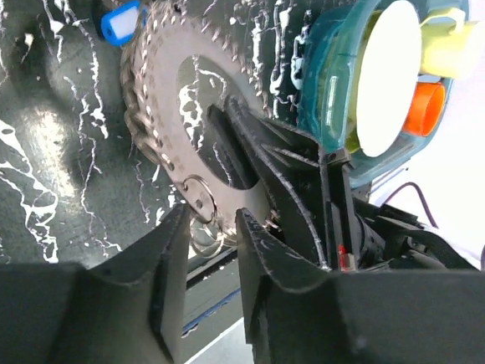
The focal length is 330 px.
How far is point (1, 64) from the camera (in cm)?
21.6
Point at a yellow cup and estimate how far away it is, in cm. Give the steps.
Pixel: (452, 46)
Opposite edges: (452, 78), (453, 7)
Apparent span = sqrt((453 - 452)**2 + (78 - 7)**2) = 71 px
Physical span ~ 10.1 cm
Depth = focal length * physical span / apparent span = 330 * 10.1 / 71 = 46.9 cm
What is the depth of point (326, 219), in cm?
20.5
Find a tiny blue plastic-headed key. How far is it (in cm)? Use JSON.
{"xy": [118, 24], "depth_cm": 23.2}
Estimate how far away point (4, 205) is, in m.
0.243
